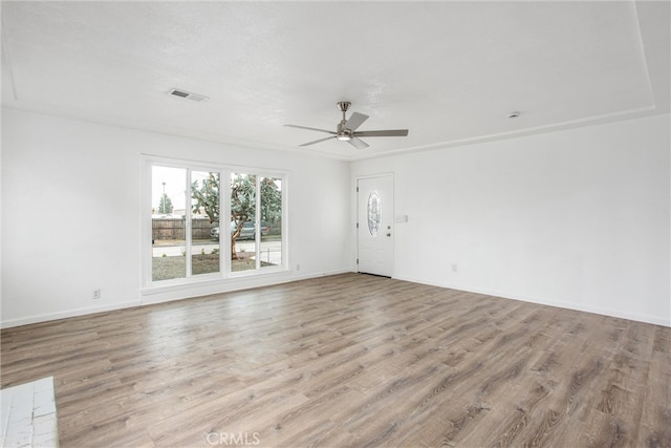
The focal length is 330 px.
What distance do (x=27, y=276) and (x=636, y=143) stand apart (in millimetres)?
7915

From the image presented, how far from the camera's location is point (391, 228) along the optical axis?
705cm

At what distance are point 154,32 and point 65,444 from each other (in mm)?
2717

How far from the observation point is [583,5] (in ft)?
6.66

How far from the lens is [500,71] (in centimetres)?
295

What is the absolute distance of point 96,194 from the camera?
14.9ft

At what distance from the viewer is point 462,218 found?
5930mm

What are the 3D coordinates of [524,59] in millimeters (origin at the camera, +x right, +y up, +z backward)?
(1572, 1367, -2717)

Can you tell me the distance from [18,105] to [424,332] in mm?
5457

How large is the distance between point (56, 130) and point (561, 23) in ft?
18.2

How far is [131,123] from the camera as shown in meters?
4.56

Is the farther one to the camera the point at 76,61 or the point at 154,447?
the point at 76,61

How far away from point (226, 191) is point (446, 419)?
489 cm

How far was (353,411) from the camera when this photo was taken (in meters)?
2.28

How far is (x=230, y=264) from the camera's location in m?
5.88

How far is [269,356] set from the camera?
316 centimetres

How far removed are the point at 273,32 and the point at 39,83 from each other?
266cm

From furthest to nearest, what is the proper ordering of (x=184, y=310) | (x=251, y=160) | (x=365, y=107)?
(x=251, y=160) → (x=184, y=310) → (x=365, y=107)

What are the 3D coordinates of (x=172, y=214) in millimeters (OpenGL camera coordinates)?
(-2631, 152, -5277)

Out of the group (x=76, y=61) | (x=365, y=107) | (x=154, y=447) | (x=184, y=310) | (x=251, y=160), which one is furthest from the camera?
(x=251, y=160)

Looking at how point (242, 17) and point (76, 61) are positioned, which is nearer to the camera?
point (242, 17)

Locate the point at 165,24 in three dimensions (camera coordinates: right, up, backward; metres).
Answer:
(-1.15, 1.35, -2.22)

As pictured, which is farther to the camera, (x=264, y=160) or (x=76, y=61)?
(x=264, y=160)
